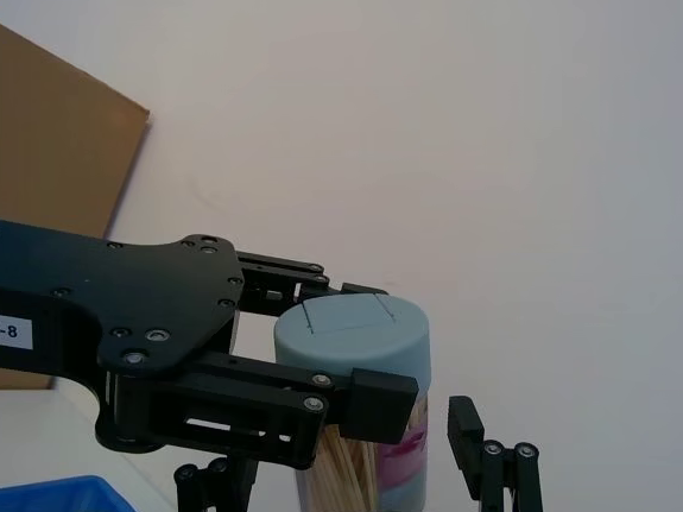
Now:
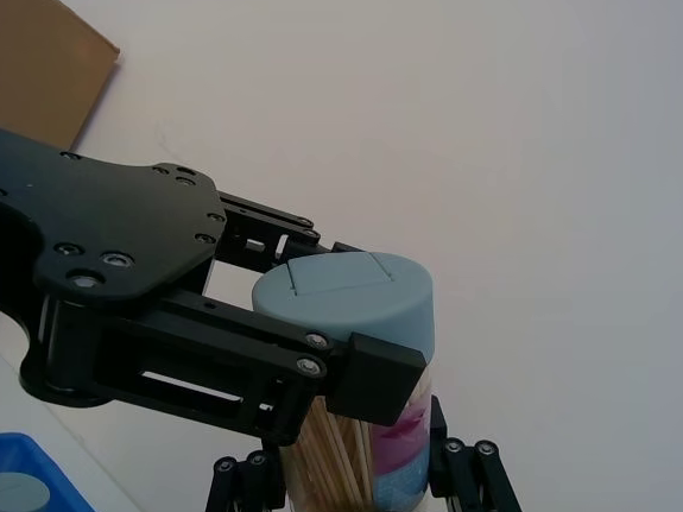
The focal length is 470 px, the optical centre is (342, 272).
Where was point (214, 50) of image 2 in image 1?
[233, 101]
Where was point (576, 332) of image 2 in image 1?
[606, 335]
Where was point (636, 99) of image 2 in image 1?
[638, 99]
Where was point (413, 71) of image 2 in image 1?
[419, 99]
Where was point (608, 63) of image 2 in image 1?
[606, 68]
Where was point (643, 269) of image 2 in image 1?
[666, 266]
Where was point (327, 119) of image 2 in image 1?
[343, 153]
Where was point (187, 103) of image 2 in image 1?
[213, 154]
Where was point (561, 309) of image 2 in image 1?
[588, 314]
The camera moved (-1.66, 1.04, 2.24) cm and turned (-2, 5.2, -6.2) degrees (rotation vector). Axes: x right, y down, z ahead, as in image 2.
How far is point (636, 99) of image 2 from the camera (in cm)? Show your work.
Match in image 1: (638, 99)
Lens distortion: small
Corrected for the turn = (638, 99) rotated by (2, -5.2, 6.2) degrees = (601, 119)
Disparity in x = 601 - 636 = -35 px
Pixels from centre = 601 - 342 = 259 px
Depth = (focal length × move right - pixels from centre × move ahead) / disparity = (470 × (-1.66) - 259 × 2.24) / (-35) = (-780.2 - 580.16) / (-35) = -1360.36 / (-35) = 38.9 cm
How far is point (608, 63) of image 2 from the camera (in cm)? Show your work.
Match in image 1: (606, 68)
Lens distortion: small
Corrected for the turn = (606, 68) rotated by (2, -5.2, 6.2) degrees = (576, 85)
Disparity in x = 576 - 608 = -32 px
Pixels from centre = 576 - 342 = 234 px
Depth = (focal length × move right - pixels from centre × move ahead) / disparity = (470 × (-1.66) - 234 × 2.24) / (-32) = (-780.2 - 524.16) / (-32) = -1304.36 / (-32) = 40.8 cm
